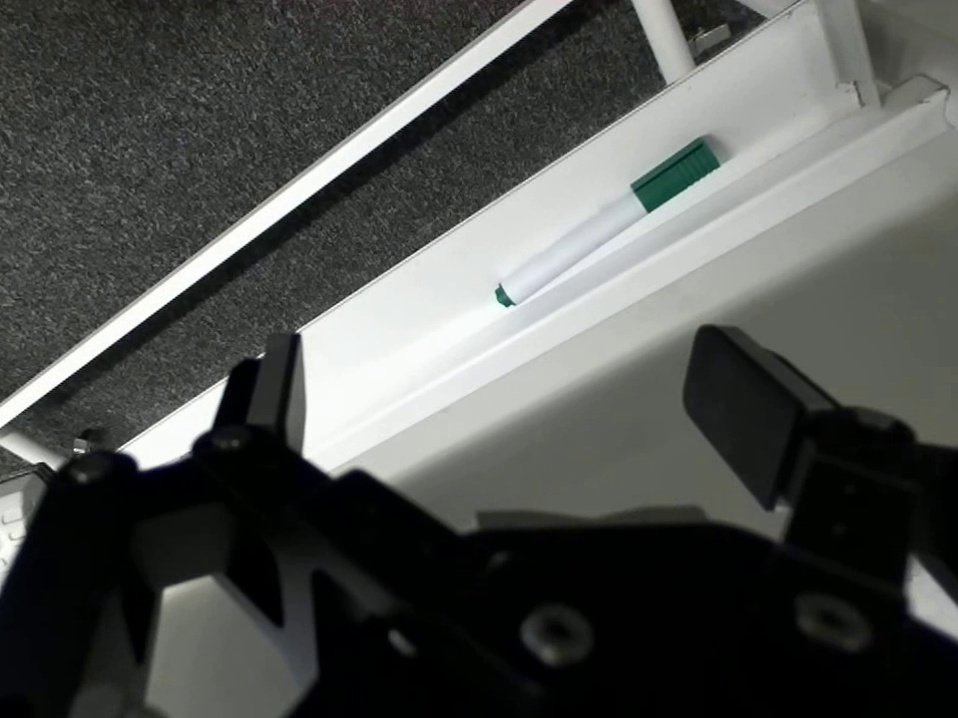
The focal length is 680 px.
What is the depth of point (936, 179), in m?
0.59
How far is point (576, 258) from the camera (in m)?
0.39
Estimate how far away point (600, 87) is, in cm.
100.7
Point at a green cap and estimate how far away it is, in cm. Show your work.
Location: (676, 176)
Endpoints: (640, 199), (710, 150)
Size in the image = √((710 − 640)² + (199 − 150)²) = 85 px
Real size ≈ 4.3 cm
Distance from the camera = focal length × real size ÷ size in the image = 680 × 4.3 ÷ 85 = 34.4 cm
